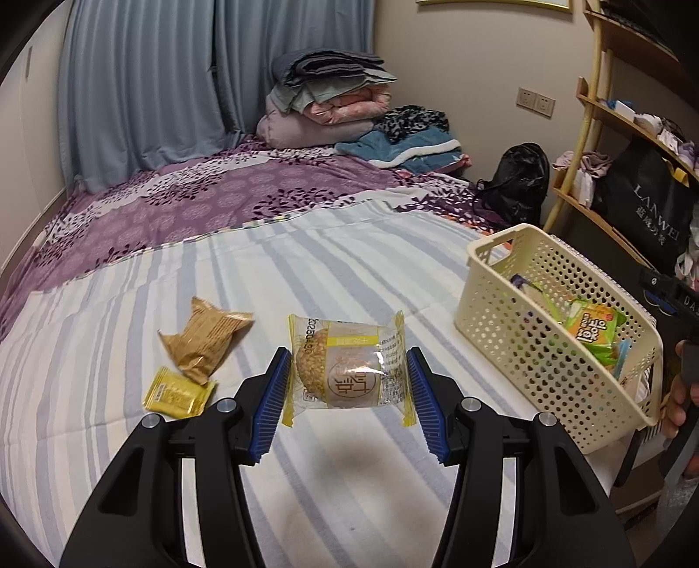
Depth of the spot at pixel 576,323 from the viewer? 18.8 centimeters.
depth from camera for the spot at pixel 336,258 42.8 centimeters.
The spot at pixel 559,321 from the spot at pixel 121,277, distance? 81.1 centimeters.
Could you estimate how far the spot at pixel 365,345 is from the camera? 11.0 centimeters.
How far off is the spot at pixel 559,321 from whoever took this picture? 26.5 centimeters.
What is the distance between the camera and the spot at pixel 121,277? 45.2 centimeters.
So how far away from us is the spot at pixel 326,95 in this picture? 101.5 centimeters.
